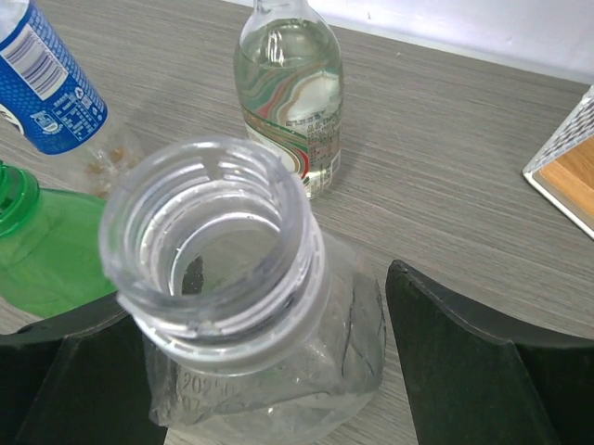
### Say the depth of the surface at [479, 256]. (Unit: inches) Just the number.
10.2

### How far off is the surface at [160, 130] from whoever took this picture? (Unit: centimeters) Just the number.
34.1

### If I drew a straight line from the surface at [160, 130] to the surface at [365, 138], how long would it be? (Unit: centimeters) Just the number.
19.1

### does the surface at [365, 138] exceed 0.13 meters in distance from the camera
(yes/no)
yes

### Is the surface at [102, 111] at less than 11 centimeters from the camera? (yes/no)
no

